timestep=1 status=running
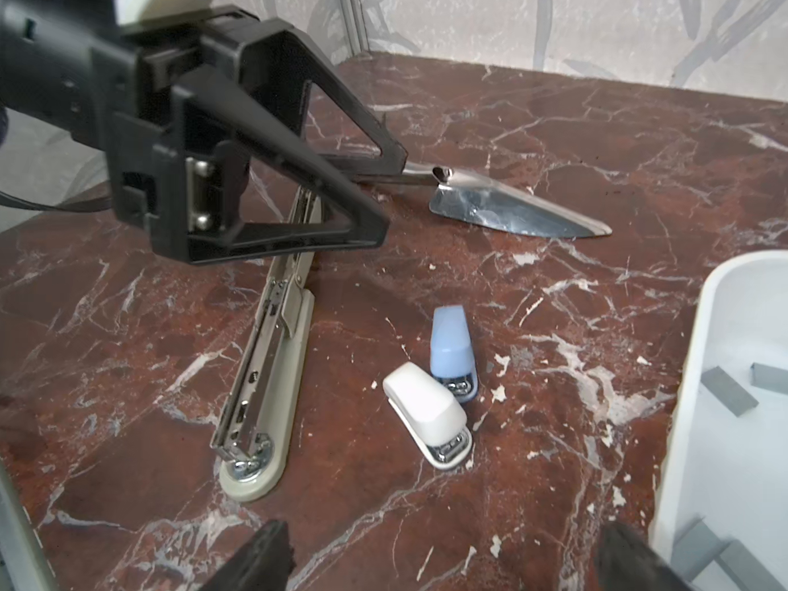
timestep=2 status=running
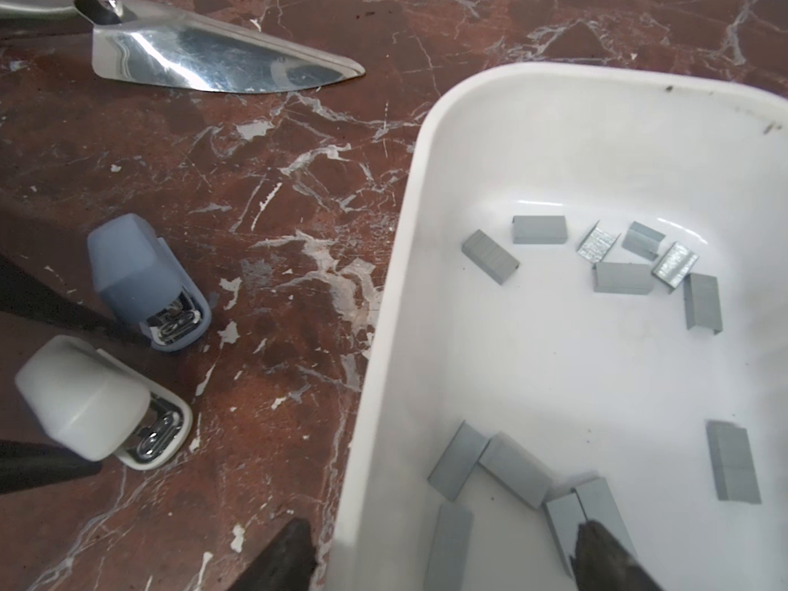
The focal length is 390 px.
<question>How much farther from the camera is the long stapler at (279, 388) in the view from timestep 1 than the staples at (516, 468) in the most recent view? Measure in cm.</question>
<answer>10.4</answer>
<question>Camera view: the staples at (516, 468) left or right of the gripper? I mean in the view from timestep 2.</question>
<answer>right</answer>
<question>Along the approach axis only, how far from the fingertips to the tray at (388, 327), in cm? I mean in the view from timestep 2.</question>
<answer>3.4</answer>
